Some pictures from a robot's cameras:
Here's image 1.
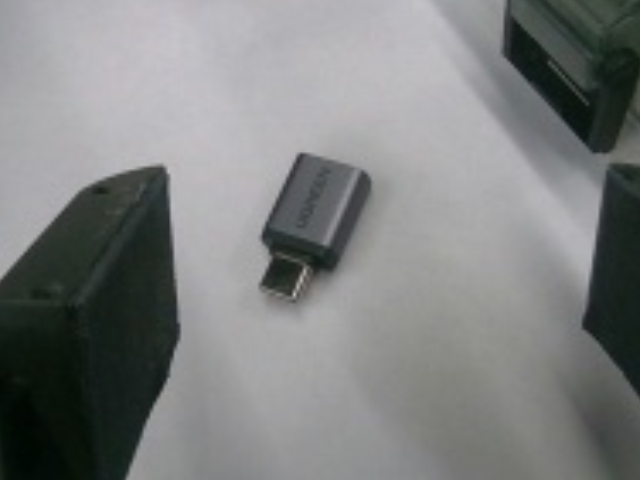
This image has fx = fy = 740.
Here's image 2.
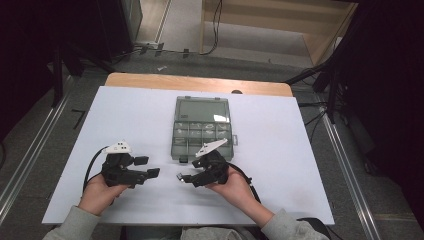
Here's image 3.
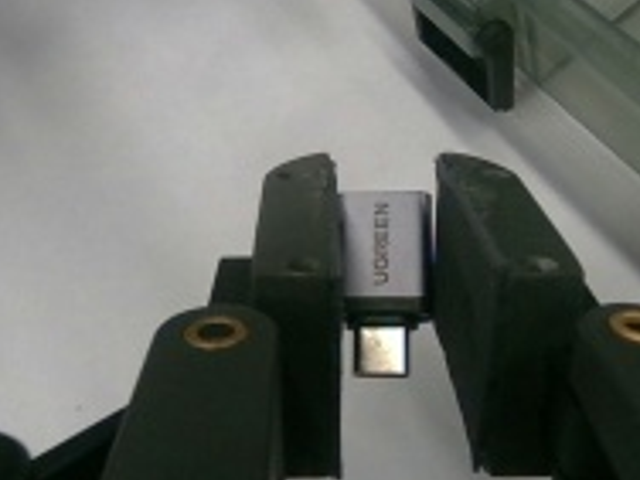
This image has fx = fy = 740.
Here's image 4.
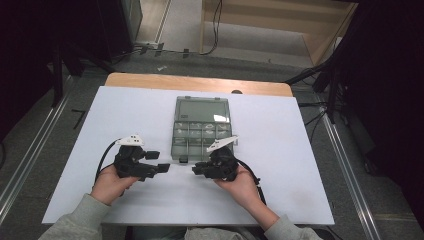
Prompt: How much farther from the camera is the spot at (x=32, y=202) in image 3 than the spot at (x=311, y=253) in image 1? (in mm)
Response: 59 mm

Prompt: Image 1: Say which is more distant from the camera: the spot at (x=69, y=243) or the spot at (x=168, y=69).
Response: The spot at (x=168, y=69)

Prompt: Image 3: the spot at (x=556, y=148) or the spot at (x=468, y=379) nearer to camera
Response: The spot at (x=468, y=379)

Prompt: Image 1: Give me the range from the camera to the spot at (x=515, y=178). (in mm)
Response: 132 mm

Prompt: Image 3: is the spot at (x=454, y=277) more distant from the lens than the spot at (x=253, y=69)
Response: No

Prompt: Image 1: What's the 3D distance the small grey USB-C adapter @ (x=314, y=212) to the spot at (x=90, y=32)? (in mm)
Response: 81 mm

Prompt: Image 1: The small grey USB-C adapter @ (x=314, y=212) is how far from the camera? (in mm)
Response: 131 mm

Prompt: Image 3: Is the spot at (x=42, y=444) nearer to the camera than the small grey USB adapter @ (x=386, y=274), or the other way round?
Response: The small grey USB adapter @ (x=386, y=274)

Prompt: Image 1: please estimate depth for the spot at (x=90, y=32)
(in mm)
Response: 174 mm

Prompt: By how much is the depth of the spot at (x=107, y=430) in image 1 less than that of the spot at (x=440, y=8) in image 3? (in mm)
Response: 61 mm

